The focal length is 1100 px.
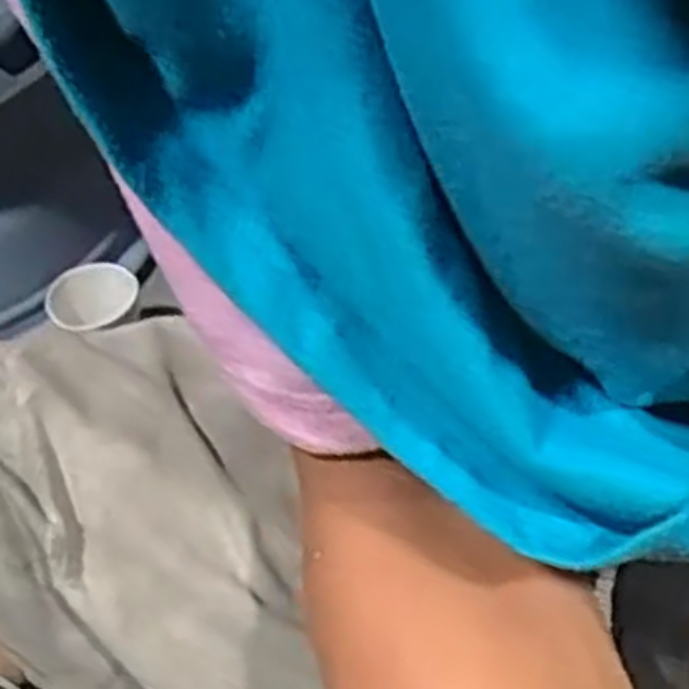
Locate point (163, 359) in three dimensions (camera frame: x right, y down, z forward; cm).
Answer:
(-6.8, 0.6, 40.8)

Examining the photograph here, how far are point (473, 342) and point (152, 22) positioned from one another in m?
0.092

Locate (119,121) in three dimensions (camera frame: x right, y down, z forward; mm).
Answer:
(-47, -46, 233)

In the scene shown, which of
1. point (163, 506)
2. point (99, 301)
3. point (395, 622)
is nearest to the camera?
point (395, 622)

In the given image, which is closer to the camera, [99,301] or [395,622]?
[395,622]

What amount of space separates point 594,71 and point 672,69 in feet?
0.038

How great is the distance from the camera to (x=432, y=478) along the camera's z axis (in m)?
0.267

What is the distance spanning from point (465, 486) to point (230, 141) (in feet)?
0.320

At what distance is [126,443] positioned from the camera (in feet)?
1.231

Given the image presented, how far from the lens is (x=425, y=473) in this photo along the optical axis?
0.874ft

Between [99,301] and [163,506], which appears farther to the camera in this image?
[99,301]

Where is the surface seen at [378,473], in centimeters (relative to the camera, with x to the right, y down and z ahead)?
(0.9, 3.6, 30.6)

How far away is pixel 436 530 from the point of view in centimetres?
30.2

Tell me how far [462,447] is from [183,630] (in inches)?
5.56

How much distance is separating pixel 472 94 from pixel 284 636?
22.0 centimetres

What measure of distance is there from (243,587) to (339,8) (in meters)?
0.212

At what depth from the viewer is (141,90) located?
238mm

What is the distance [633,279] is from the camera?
0.671 feet

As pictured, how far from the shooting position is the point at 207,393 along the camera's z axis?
39.5 cm

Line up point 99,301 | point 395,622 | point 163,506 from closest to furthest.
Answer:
point 395,622
point 163,506
point 99,301

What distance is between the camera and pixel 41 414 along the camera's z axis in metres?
0.374

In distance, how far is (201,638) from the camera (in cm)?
35.8
